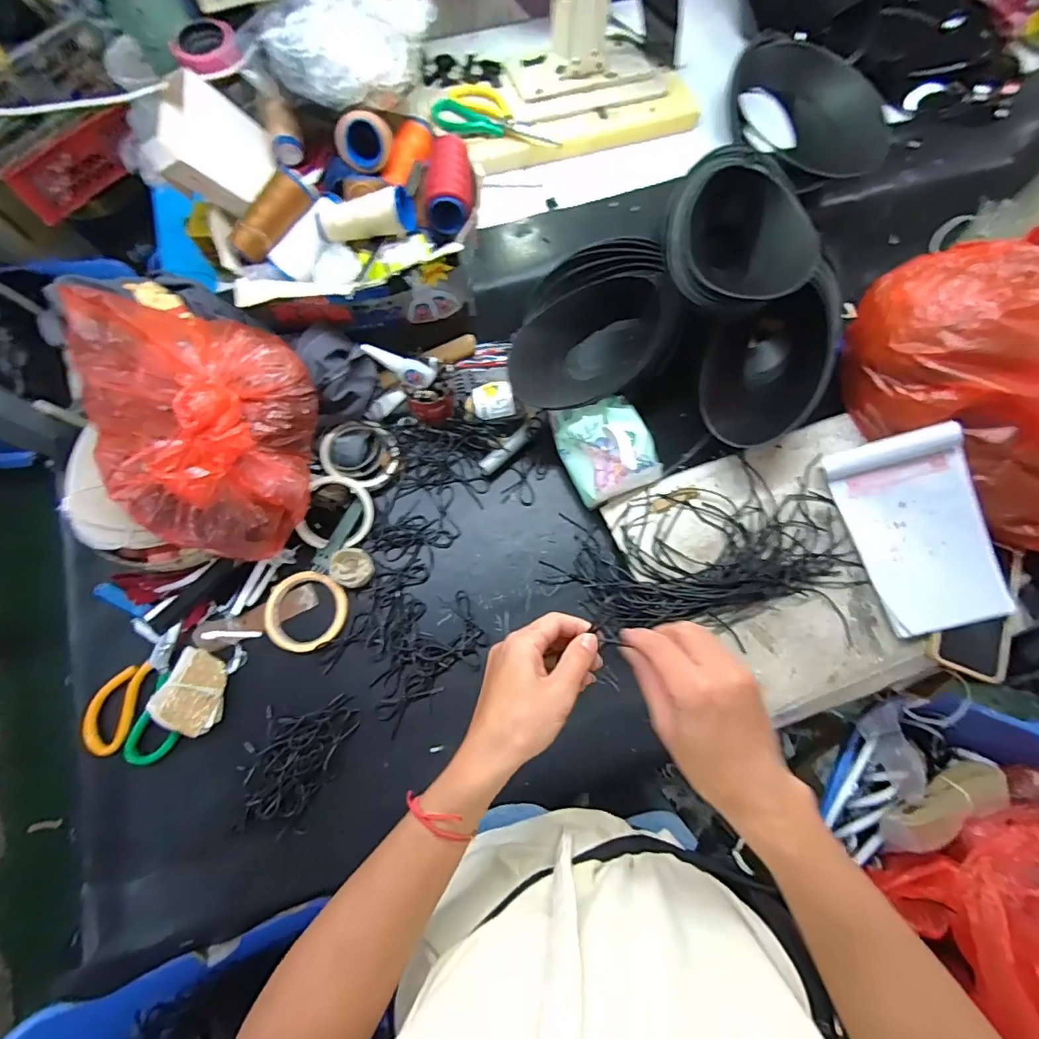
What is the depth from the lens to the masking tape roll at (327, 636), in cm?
60.3
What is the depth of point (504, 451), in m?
0.637
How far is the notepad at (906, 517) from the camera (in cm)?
57.7
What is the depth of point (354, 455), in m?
0.631
